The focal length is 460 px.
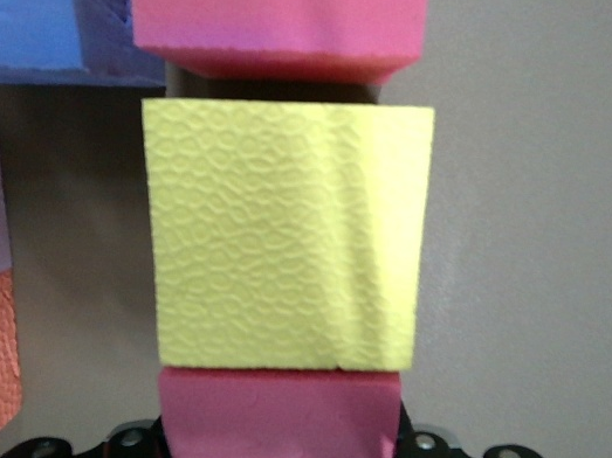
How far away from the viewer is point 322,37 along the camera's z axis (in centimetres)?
8.4

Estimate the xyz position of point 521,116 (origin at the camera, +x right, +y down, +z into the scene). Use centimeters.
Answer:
(7.1, -3.7, 14.8)

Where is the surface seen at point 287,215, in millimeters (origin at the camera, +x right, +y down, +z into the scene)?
(-4, -3, 92)

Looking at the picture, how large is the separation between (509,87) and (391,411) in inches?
4.30

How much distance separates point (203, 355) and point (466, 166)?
0.343ft

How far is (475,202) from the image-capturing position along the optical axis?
6.09 inches

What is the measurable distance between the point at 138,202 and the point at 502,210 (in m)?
0.126

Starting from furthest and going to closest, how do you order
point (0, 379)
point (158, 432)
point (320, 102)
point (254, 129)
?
point (0, 379)
point (320, 102)
point (158, 432)
point (254, 129)

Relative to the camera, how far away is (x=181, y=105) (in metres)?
0.089

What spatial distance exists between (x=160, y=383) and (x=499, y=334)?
4.76 inches

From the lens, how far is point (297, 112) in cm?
8.8

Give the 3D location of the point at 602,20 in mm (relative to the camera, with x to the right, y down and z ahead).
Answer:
(94, -66, 142)

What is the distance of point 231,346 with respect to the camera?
10.2 centimetres

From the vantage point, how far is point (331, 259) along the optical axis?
9.6 cm

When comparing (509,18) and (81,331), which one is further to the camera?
(81,331)

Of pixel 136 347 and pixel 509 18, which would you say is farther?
pixel 136 347

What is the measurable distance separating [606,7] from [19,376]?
0.788 feet

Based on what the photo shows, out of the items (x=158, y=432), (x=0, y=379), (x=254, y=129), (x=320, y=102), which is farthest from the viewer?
(x=0, y=379)

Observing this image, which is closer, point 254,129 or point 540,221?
point 254,129

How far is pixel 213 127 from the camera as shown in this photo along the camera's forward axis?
0.089 meters

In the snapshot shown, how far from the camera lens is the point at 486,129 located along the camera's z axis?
0.490ft

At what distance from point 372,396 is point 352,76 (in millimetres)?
78

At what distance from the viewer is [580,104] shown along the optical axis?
0.482ft
